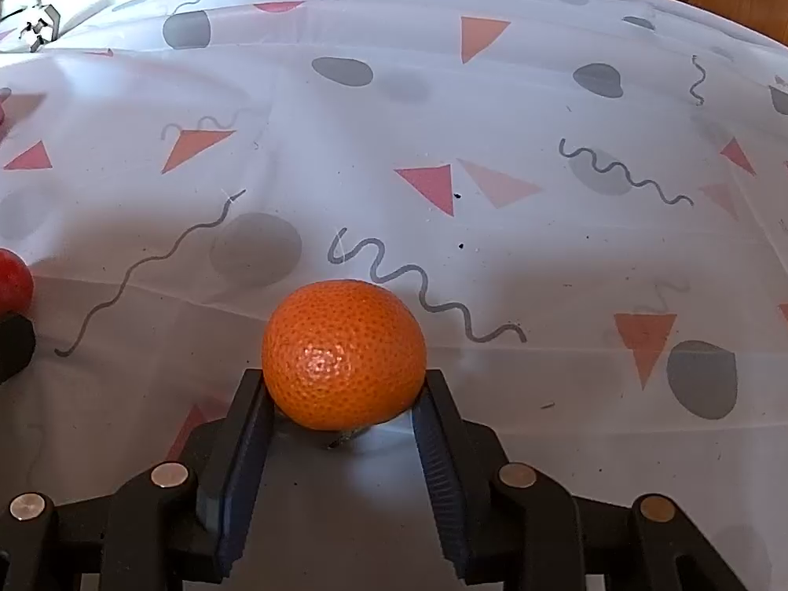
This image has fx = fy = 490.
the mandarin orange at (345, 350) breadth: 0.037 m
